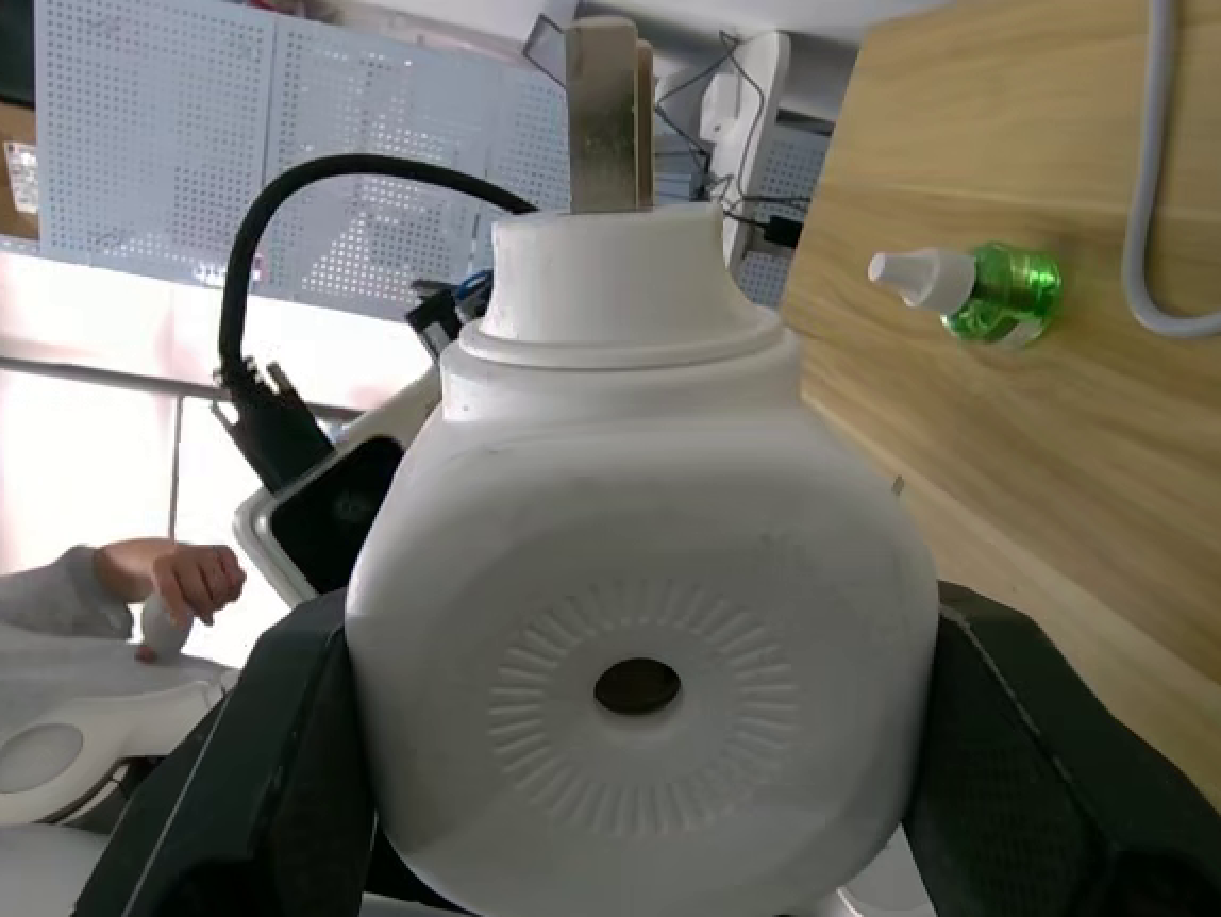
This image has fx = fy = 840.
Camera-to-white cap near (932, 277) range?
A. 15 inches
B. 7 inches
A
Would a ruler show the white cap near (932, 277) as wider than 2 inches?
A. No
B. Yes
A
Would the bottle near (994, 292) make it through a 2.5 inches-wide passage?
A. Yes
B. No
A
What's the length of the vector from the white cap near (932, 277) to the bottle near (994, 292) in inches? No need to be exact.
1 inch
